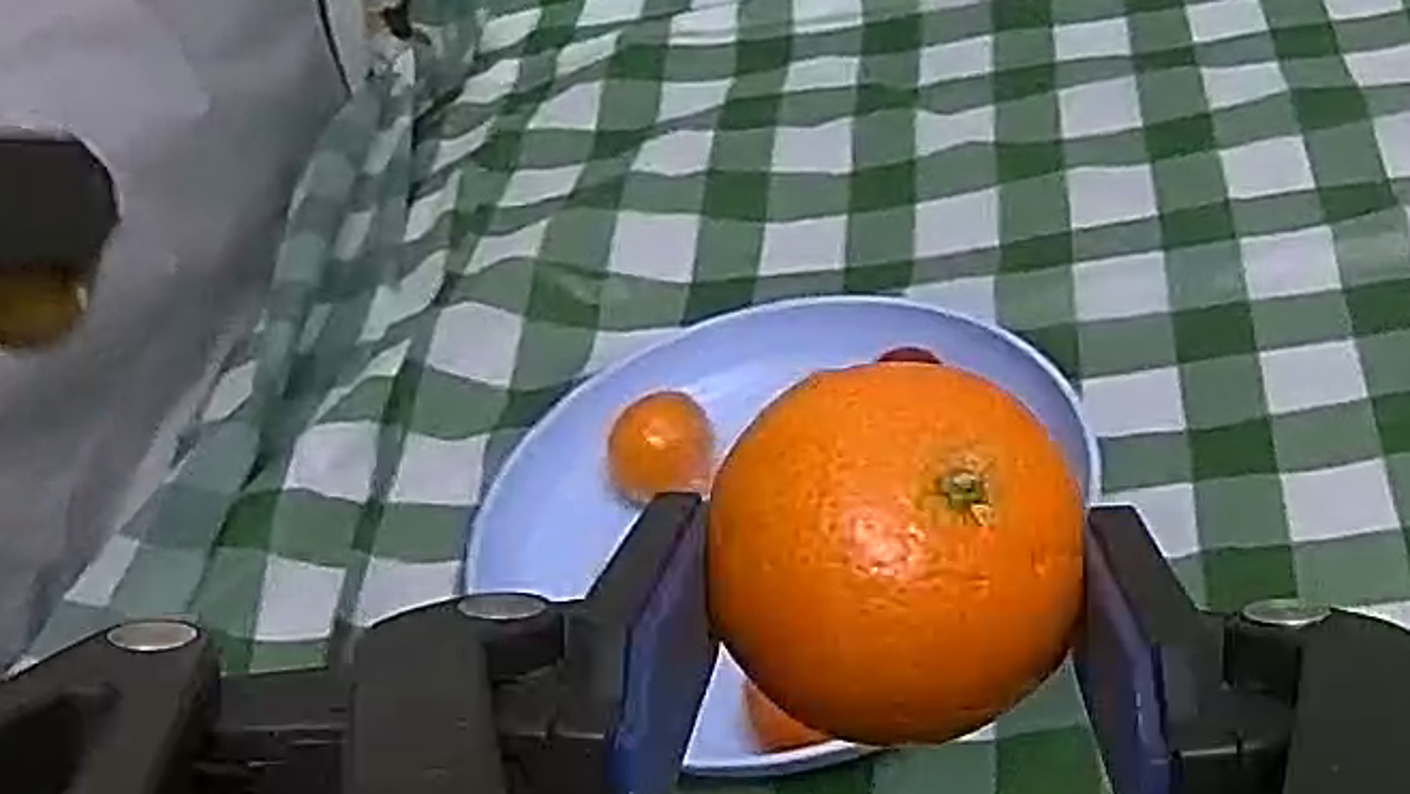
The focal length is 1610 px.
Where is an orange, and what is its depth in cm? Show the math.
Position in the image: (893, 521)
Edges: (707, 553), (1081, 553)
Size in the image = 1081 - 707 = 374 px
True size ≈ 3.0 cm
Depth = focal length × true size / size in the image = 1610 × 3.0 / 374 = 12.9 cm
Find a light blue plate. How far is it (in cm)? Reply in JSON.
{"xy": [548, 521], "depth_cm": 50.5}
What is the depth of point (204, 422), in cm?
56.9
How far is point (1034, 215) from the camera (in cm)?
60.9
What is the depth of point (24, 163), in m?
0.168
